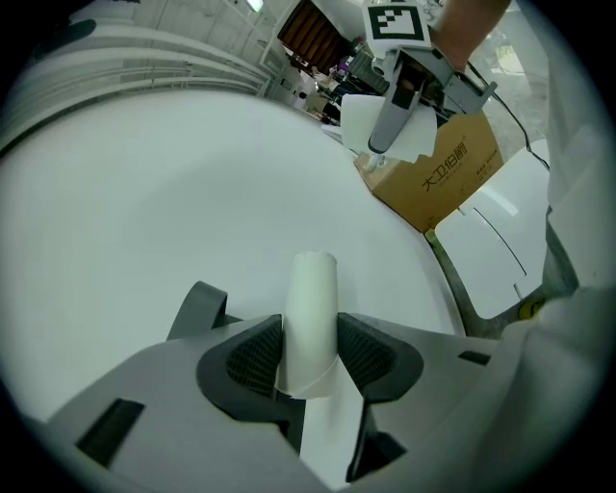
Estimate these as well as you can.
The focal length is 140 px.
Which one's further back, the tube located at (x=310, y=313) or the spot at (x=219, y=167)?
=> the spot at (x=219, y=167)
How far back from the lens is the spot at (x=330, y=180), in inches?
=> ~22 in
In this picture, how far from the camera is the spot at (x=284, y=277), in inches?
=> ~8 in
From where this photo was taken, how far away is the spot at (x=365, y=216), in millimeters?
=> ~515 mm
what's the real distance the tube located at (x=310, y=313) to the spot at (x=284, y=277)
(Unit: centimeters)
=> ~12 cm
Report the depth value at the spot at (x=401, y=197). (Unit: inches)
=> ~30 in
